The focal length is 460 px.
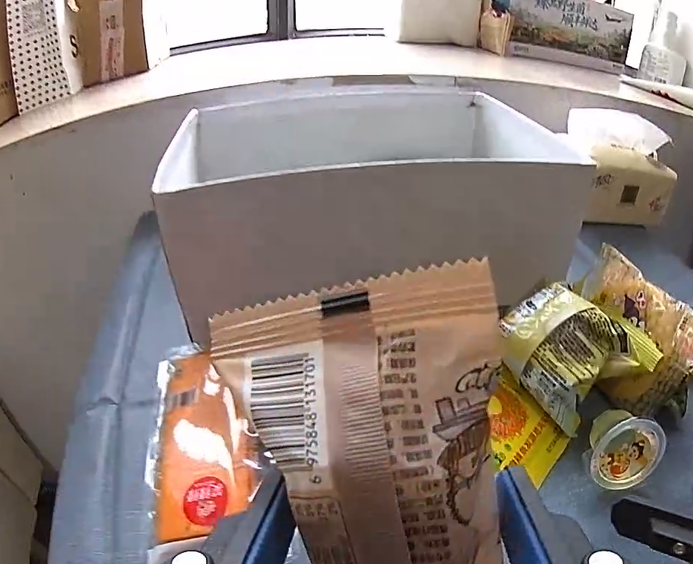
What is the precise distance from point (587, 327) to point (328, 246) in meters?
0.161

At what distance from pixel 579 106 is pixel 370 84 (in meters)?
0.278

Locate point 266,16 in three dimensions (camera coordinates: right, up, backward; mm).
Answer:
(-191, 597, -886)

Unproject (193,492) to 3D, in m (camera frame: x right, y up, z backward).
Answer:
(-0.079, -0.101, -0.202)

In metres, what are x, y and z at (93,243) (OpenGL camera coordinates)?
(-0.321, 0.060, -0.514)

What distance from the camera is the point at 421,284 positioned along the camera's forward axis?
0.089 metres

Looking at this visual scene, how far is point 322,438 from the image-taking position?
86 mm

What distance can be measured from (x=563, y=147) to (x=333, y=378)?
0.302 metres

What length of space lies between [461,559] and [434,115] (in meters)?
0.436

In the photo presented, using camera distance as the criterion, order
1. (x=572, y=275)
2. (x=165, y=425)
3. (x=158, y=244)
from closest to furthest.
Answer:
(x=165, y=425) → (x=572, y=275) → (x=158, y=244)

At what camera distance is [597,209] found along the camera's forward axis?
17.39 inches

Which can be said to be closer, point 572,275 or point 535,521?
point 535,521

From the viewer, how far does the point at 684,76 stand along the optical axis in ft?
2.118

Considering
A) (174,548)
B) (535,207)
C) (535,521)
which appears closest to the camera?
(535,521)

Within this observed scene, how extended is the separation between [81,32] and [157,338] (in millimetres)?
658

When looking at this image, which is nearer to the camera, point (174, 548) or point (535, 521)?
point (535, 521)

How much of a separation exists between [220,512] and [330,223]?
0.556ft

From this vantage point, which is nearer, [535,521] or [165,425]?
[535,521]

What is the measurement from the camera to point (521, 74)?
0.547 m

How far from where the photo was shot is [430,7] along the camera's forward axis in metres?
0.751

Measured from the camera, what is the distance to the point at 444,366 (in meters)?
0.084

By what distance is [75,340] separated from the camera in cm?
58.7

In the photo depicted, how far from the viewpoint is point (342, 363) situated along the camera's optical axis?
0.089 meters
